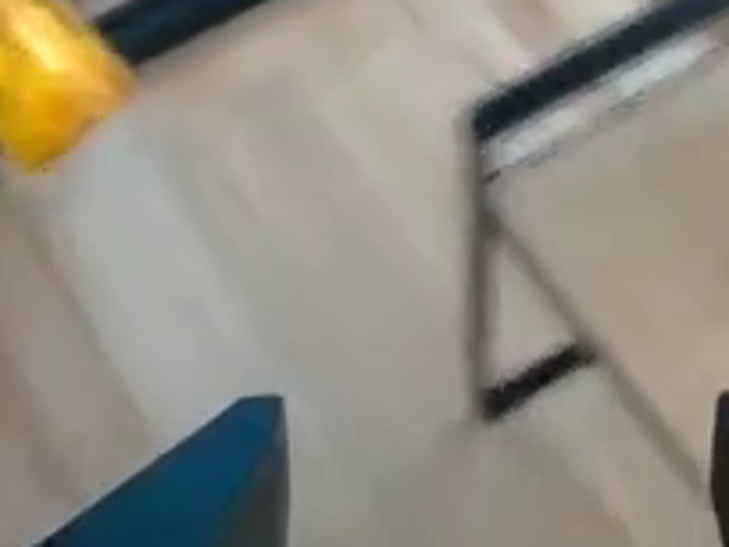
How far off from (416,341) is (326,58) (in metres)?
0.139

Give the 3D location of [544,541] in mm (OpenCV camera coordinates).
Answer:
(61, 90, 391)

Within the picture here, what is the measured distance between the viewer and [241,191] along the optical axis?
46.8cm

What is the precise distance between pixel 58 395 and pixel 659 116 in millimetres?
249

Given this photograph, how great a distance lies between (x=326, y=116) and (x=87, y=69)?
1.004ft

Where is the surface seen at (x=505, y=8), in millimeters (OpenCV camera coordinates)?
(62, -116, 502)

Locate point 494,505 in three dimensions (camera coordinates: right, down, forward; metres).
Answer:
(0.045, 0.080, 0.399)

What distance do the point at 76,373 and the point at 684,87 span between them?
0.251 m

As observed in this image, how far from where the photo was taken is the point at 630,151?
0.943 feet

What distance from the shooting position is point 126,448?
0.420 meters

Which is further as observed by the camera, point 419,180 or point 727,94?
point 419,180

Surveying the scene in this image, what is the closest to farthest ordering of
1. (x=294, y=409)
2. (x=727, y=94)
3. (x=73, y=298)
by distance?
(x=727, y=94)
(x=294, y=409)
(x=73, y=298)

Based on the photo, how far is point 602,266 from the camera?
0.895 ft

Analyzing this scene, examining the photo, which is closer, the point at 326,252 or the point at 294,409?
the point at 294,409

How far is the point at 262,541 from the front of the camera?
0.303 feet

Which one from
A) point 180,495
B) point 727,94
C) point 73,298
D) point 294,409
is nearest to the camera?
point 180,495

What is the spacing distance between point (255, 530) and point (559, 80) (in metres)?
0.190

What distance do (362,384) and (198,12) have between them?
0.186 m

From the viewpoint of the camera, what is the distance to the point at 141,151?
48.2 centimetres

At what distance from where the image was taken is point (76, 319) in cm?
44.7

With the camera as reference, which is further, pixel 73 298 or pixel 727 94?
pixel 73 298

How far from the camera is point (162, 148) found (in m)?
0.482

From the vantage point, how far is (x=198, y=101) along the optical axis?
19.35 inches
